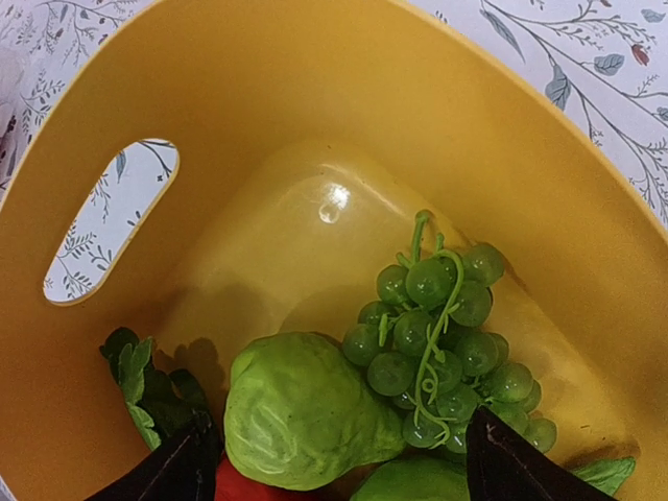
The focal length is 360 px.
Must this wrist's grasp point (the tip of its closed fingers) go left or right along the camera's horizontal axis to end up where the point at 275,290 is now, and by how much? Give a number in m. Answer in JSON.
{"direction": "left", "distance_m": 0.032}

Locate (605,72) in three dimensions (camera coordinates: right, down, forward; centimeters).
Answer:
(16.5, -10.7, 15.5)

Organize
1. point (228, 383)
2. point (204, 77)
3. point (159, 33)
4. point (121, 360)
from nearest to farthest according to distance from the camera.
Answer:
point (159, 33) → point (204, 77) → point (121, 360) → point (228, 383)

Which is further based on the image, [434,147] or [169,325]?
[169,325]

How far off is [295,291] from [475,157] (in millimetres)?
114

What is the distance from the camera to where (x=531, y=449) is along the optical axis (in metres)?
0.065

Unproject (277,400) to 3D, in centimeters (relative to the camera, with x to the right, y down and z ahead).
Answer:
(-2.1, 5.3, 11.7)

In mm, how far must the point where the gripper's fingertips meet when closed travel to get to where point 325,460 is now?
32

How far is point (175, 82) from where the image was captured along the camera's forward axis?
0.299 feet

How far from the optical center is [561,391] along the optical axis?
0.509 feet

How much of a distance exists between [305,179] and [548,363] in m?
0.158

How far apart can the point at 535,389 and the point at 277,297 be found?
0.135 meters

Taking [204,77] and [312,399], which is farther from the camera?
[312,399]

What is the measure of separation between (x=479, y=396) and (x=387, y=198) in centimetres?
10.0

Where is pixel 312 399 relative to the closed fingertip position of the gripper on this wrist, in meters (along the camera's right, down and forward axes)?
(-0.009, 0.001, 0.024)

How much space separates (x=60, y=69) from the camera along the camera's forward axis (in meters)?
0.210

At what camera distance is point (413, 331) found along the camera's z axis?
0.132 metres

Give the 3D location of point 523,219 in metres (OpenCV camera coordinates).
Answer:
(0.057, -0.009, 0.097)

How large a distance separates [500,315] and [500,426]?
0.093 m

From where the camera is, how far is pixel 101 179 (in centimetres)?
19.9

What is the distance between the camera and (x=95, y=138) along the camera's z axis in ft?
0.281

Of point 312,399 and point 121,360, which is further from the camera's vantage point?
point 121,360

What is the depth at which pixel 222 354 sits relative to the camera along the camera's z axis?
0.183 meters

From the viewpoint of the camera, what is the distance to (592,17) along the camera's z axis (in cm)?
15.5

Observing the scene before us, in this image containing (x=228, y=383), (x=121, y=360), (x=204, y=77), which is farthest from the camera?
(x=228, y=383)

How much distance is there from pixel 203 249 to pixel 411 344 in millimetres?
115

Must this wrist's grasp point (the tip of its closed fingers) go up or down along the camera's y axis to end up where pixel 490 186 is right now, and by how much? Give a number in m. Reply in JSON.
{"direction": "up", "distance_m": 0.070}
